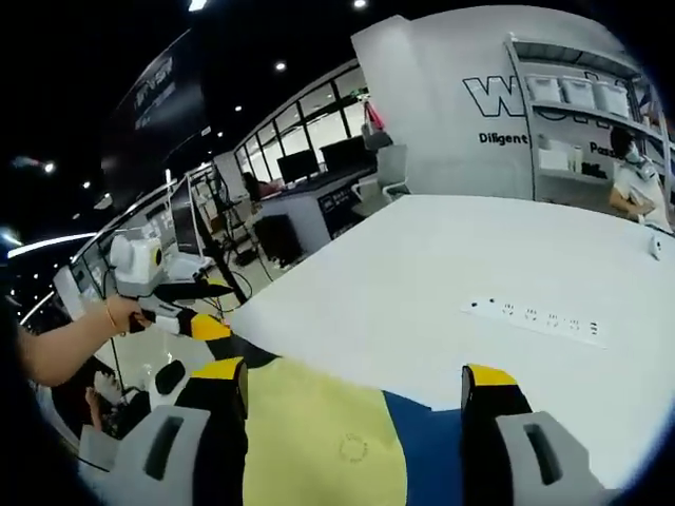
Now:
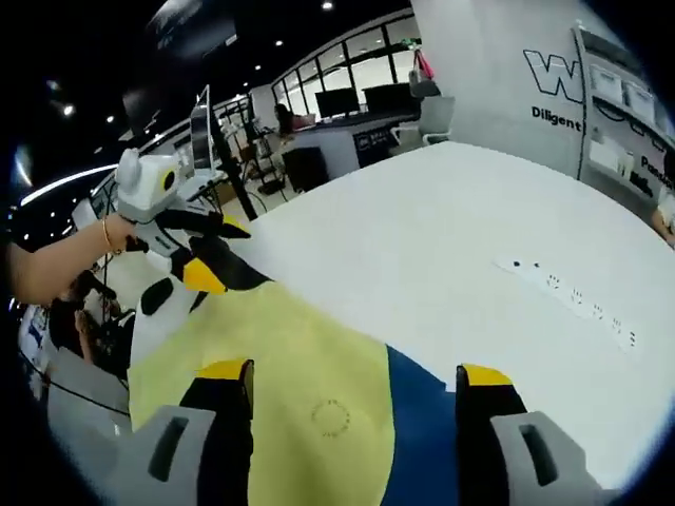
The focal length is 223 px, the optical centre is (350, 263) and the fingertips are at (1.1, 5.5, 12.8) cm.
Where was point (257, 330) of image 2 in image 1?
[274, 397]
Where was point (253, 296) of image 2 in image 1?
[265, 371]
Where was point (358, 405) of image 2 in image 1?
[369, 435]
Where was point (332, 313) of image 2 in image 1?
[332, 373]
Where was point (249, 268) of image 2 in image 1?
[256, 348]
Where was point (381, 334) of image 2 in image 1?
[375, 384]
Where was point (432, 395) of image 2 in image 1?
[426, 419]
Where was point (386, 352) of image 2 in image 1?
[383, 396]
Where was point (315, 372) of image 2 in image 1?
[332, 420]
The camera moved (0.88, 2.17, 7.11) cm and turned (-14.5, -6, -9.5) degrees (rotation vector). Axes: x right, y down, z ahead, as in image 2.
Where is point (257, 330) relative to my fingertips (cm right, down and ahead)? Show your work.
In image 1: (274, 397)
Lens distortion: too large to triangulate
Depth by eye ~ 23.0 cm
Right of the camera ~ -10.6 cm
Down from the camera ~ 7.7 cm
Offset = (right, down, depth) - fingertips = (-10.6, 7.7, 23.0) - (1.1, 5.5, 12.8) = (-11.7, 2.2, 10.2) cm
Would the fingertips close on that exact spot? no
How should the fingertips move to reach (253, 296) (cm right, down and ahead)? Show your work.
In image 1: (265, 371)
Lens distortion: too large to triangulate
Depth by eye ~ 27.6 cm
Right of the camera ~ -13.0 cm
Down from the camera ~ 4.5 cm
Offset = (right, down, depth) - fingertips = (-13.0, 4.5, 27.6) - (1.1, 5.5, 12.8) = (-14.1, -1.0, 14.8) cm
Would the fingertips close on that exact spot? no
